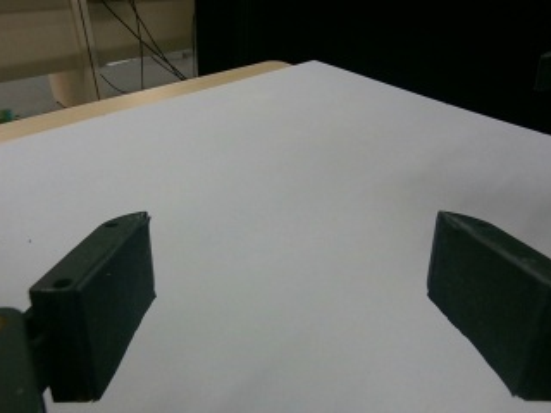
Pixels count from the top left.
Give the 3D distance separating the point at 464,372 and the point at 352,160. A rough figure will do. Write numbers in words.

Twenty-four centimetres

From the camera's point of view, is the point at 464,372 or the point at 233,181 farther away?

The point at 233,181

Is the point at 493,312 less than 5.2 centimetres away from where the picture was taken?

No

At what distance from the camera does the point at 21,112 appear? A rough figure will do. Write numbers in words.

One hundred eighty-eight centimetres

Range to the point at 367,233? A rough figure will do. Write numbers in words.

Thirty-one centimetres

What's the distance to the point at 12,97 from the camera position? A rough figure will do. Write numbers in words.

One hundred ninety-eight centimetres

